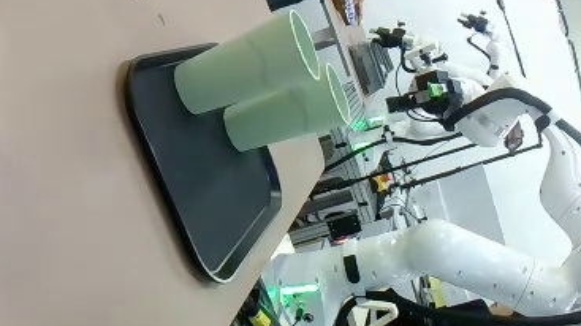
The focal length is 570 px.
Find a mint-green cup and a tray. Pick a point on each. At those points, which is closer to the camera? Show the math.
Mint-green cup: pixel (273, 57), depth ~ 60.3 cm
Tray: pixel (220, 192), depth ~ 70.3 cm
Depths: 60.3 < 70.3
Answer: mint-green cup
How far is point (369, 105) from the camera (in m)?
2.766
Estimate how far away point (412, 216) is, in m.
2.953
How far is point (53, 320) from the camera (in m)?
0.387
